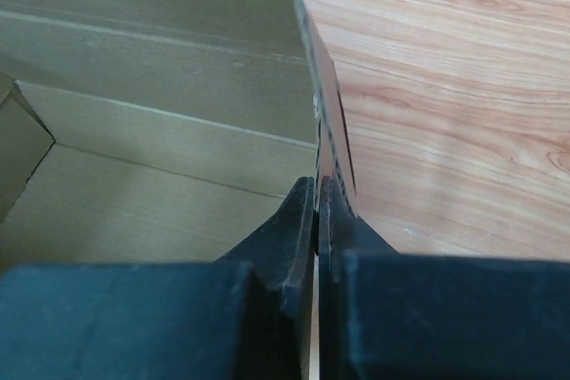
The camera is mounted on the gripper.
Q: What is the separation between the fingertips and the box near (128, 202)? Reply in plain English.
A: Measured from the fingertips, the box near (128, 202) is 13.3 centimeters away.
